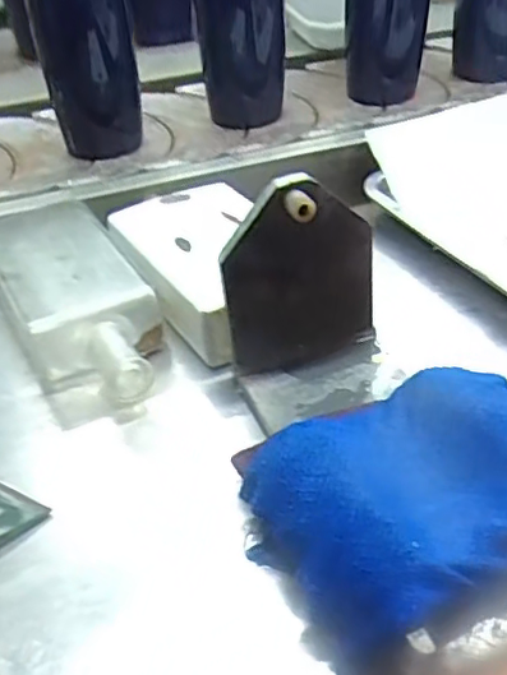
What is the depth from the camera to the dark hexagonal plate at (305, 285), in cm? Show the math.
Edges: (297, 172), (297, 366)
Actual size across the view ≈ 12.0 cm
Size in pixels = 366 - 172 = 194 px
Focal length ≈ 750 px
Distance from the camera = focal length · actual size / size in pixels = 750 · 12.0 / 194 = 46.4 cm
